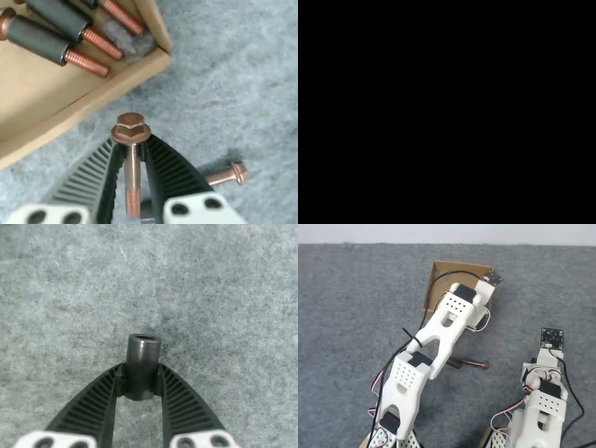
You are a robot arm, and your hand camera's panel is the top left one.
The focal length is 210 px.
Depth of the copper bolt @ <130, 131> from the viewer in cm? 11.4 cm, roughly.
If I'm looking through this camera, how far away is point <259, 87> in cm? Maybe 14.8 cm.
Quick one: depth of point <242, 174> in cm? Somewhere near 16.3 cm.
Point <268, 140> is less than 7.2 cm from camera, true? no
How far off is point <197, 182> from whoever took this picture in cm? Estimated at 8.7 cm.
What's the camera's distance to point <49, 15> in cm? Depth: 12.8 cm.
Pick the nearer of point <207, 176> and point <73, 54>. Point <73, 54> is in front.
